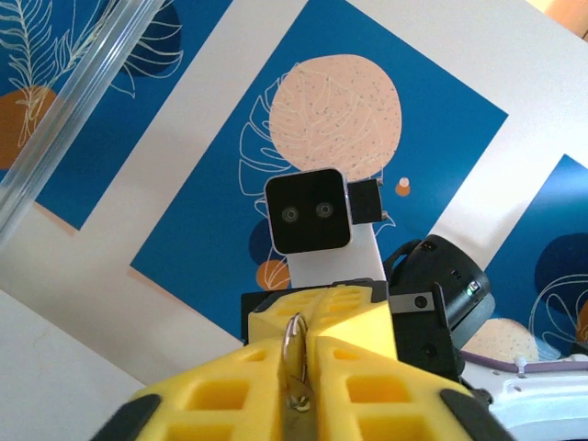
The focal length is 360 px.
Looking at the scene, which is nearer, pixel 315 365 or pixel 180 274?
pixel 315 365

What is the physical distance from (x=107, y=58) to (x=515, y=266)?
0.817 metres

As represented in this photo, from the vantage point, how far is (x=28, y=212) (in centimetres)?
65.2

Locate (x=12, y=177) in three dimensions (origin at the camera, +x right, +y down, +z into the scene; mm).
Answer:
(-488, -73, 618)

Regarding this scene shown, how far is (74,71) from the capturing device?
1.991 feet

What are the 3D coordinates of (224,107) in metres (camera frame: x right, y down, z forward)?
(-0.126, -0.201, 0.647)

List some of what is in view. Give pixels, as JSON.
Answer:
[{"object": "thin silver ring", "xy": [294, 333]}]

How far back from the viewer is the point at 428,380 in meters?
0.068

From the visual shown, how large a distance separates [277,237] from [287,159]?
479mm

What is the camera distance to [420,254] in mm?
253

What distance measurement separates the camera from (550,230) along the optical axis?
25.67 inches

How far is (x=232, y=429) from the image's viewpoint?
5.7 centimetres

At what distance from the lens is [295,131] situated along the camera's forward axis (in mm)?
649

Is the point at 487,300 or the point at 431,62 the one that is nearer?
the point at 487,300

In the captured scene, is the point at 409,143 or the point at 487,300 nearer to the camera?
the point at 487,300

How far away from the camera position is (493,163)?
2.131 ft

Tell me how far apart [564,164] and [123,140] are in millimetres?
800

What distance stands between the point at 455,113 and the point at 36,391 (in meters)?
0.770
